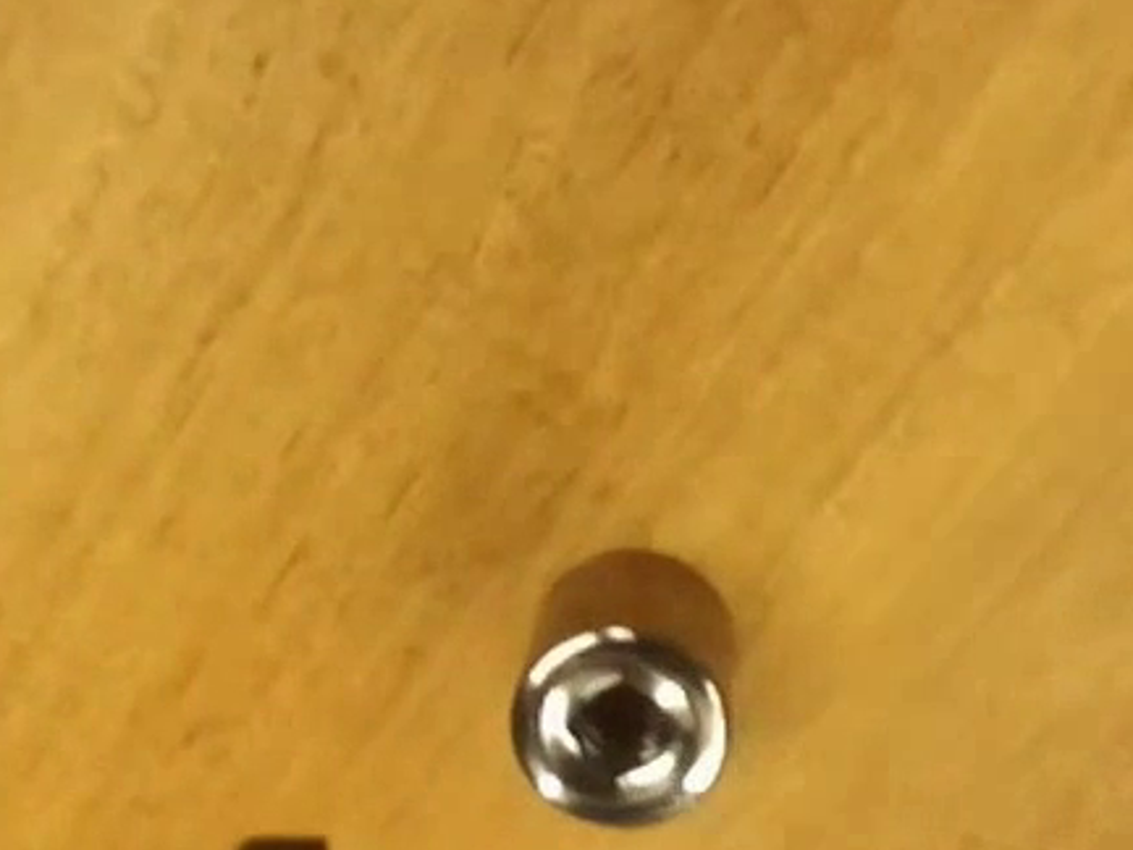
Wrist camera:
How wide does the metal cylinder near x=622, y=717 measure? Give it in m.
0.024 m.
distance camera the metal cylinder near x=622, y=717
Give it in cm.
23.0 cm.
